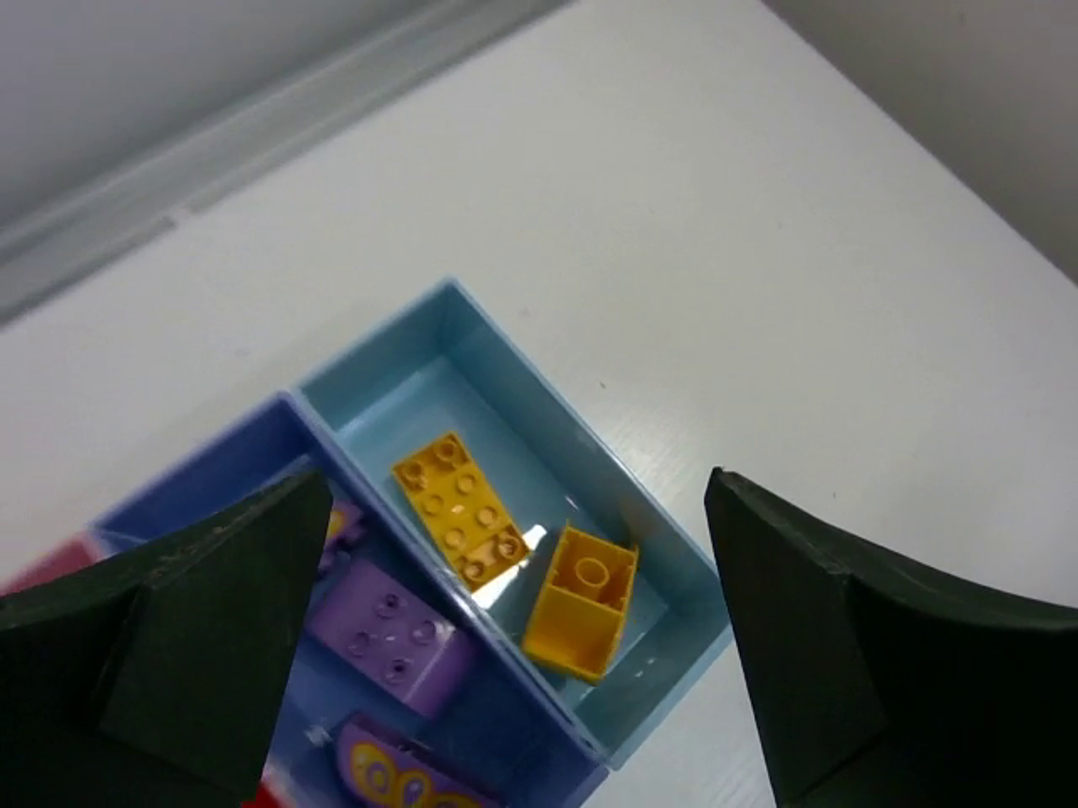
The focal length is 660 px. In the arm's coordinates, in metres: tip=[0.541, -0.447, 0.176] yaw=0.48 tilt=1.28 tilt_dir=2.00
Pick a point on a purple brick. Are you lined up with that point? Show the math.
Purple brick: at (368, 621)
Going straight down, the gripper lands at: (478, 575)
Error right in the picture ≈ -0.041 m
Error up in the picture ≈ -0.019 m
Picture right, in the arm's axes = (cos(yaw), sin(yaw)) = (cos(0.48), sin(0.48)) = (0.887, 0.462)
Picture up, in the arm's axes = (-sin(yaw), cos(yaw)) = (-0.462, 0.887)
Move = error right · picture right + error up · picture up = -0.041 · (0.887, 0.462) + (-0.019) · (-0.462, 0.887) = (-0.028, -0.036) m
New position = tip + move = (0.541, -0.447) + (-0.028, -0.036) = (0.513, -0.483) m
Distance to move = √((-0.028)² + (-0.036)²) = 0.046 m
Lined up (within 0.02 m)? 0.046 ≥ 0.02, so no
